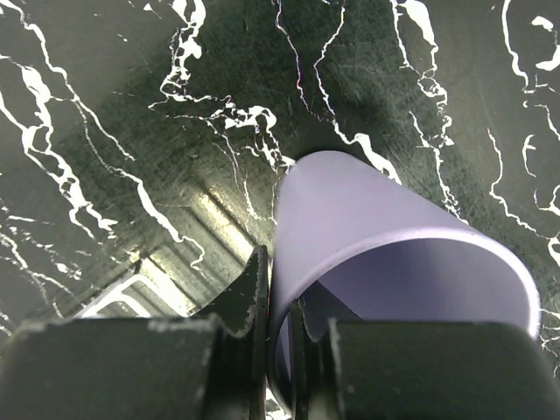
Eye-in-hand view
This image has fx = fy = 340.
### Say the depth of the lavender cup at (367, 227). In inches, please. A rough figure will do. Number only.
4

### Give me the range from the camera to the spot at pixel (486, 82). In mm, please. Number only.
193

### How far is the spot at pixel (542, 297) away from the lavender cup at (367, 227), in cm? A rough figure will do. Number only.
23

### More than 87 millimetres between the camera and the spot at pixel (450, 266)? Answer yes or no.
Yes.

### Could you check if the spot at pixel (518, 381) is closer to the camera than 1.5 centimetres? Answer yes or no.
No.

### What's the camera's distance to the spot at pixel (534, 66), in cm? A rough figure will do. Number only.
19

